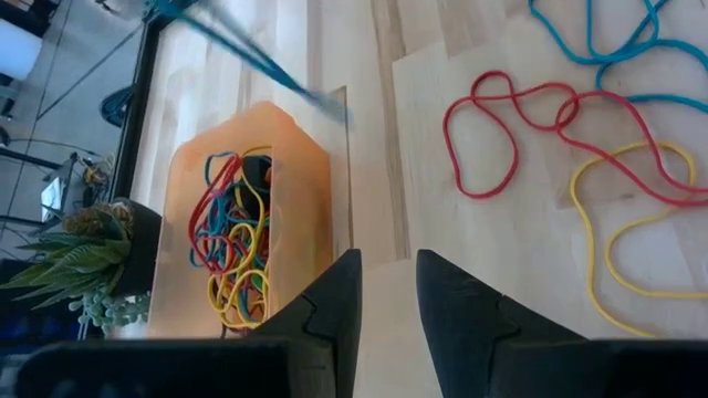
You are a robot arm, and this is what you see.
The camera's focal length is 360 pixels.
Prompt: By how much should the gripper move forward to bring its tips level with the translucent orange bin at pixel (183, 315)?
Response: approximately 135 mm

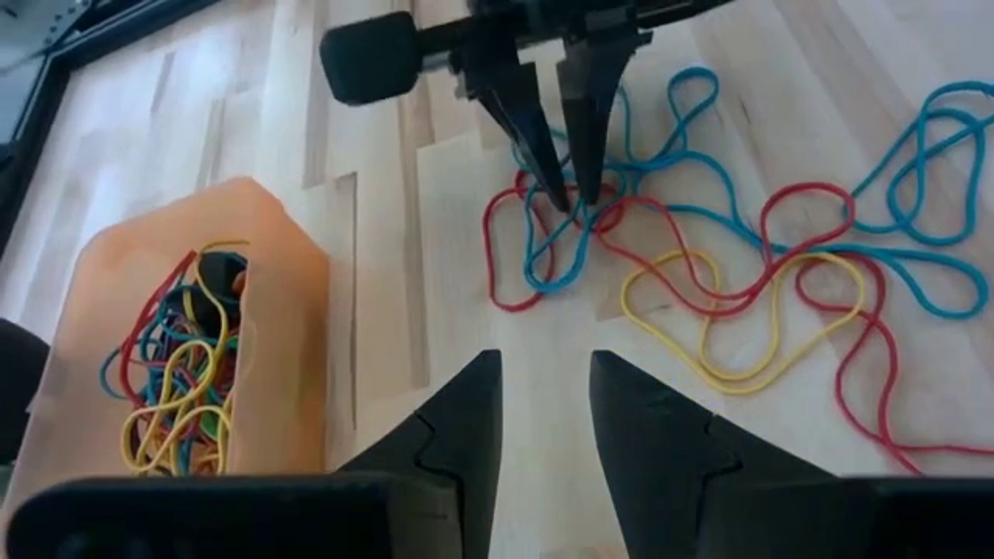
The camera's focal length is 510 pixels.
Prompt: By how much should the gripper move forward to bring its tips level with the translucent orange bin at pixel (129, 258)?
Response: approximately 189 mm

